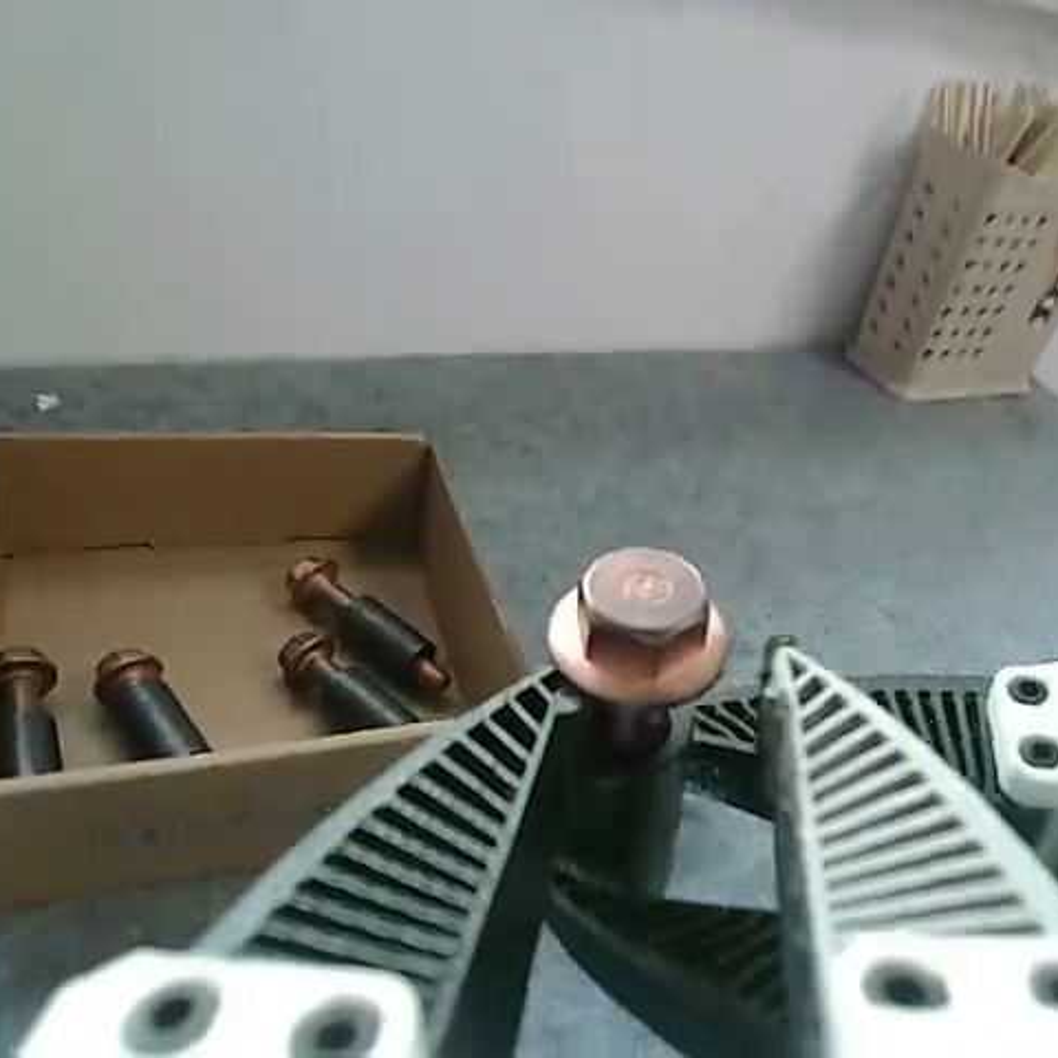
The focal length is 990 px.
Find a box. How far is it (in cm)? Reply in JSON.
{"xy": [188, 805], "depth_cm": 26.1}
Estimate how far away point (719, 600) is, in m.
0.451
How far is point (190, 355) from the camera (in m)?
0.490
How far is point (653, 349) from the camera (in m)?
0.636
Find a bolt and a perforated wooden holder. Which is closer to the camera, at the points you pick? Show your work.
Bolt: at (642, 620), depth ≈ 11.4 cm
Perforated wooden holder: at (1001, 210), depth ≈ 59.4 cm
Depths: 11.4 < 59.4
Closer to the camera: bolt
